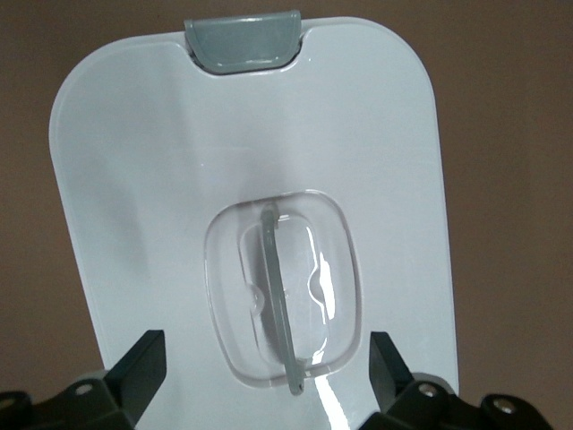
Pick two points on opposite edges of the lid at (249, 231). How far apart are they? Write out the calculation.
Actual span ≈ 23.8 cm
Edge pixels: (73, 248), (445, 213)
Span in pixels = √((445 − 73)² + (248 − 213)²) = 374 px
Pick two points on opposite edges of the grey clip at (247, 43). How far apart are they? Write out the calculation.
Actual span ≈ 6.0 cm
Edge pixels: (191, 48), (298, 39)
Span in pixels = √((298 − 191)² + (48 − 39)²) = 107 px
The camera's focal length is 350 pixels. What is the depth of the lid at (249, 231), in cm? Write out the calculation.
Depth = focal length × actual span ÷ span in pixels = 350 × 23.8 ÷ 374 = 22.3 cm
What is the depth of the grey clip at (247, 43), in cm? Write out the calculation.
Depth = focal length × actual span ÷ span in pixels = 350 × 6.0 ÷ 107 = 19.6 cm
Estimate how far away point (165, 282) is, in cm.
21.4
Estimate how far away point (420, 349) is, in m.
0.251
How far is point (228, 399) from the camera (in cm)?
23.3
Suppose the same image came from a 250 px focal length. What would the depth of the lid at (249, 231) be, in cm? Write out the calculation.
Depth = focal length × actual span ÷ span in pixels = 250 × 23.8 ÷ 374 = 15.9 cm
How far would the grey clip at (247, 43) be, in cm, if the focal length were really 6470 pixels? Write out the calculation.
Depth = focal length × actual span ÷ span in pixels = 6470 × 6.0 ÷ 107 = 362.8 cm
